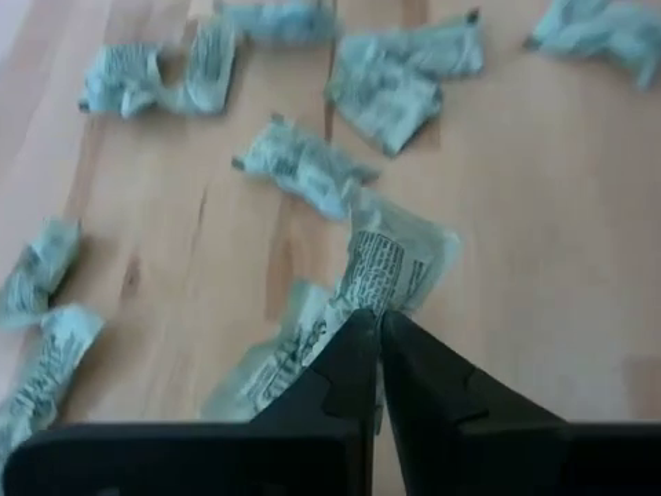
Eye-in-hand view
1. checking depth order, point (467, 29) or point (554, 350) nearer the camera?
Point (554, 350).
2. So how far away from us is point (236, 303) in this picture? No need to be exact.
164 mm.
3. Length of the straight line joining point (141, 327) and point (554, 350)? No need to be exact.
145 mm.
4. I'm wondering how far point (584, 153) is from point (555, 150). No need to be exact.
9 mm.
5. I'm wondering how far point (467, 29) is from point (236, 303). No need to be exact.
143 mm.
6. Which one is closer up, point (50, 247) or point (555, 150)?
Point (555, 150).
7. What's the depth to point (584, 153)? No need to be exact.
151 mm.
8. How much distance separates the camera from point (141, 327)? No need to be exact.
172 mm.
